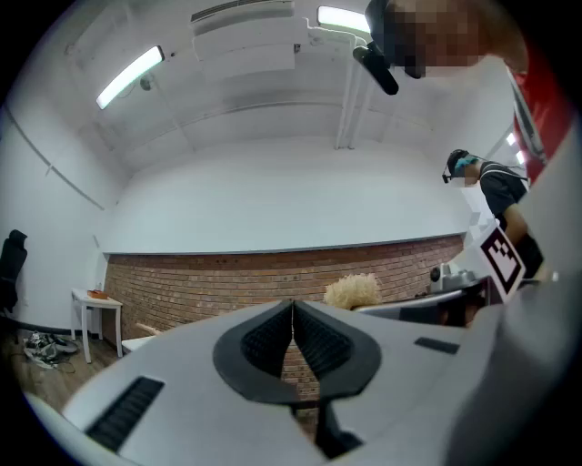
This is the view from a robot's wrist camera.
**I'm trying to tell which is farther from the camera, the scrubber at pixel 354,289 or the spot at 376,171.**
spot at 376,171

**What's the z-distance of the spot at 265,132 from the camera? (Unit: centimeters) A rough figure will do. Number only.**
175

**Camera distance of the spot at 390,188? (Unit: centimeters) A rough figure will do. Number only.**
143

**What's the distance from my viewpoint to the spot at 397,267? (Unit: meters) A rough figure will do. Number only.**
1.19

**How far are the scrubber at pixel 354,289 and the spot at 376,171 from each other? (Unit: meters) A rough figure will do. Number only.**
1.99

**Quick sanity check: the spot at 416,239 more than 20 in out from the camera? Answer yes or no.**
yes

